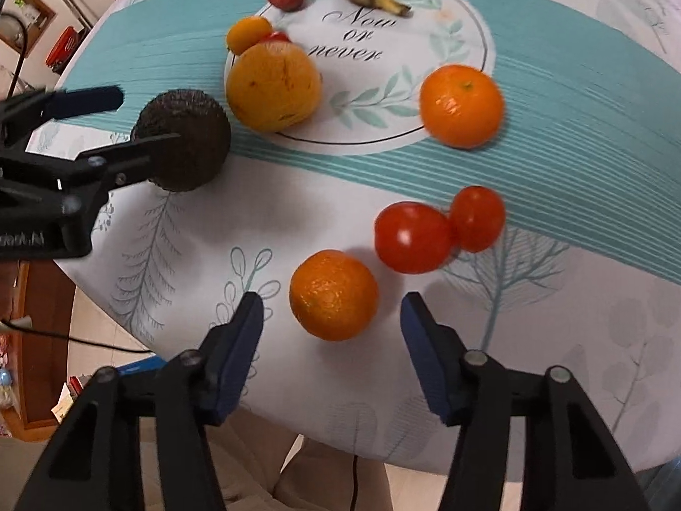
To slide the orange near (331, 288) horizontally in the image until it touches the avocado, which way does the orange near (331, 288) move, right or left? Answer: left
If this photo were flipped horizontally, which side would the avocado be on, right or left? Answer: right
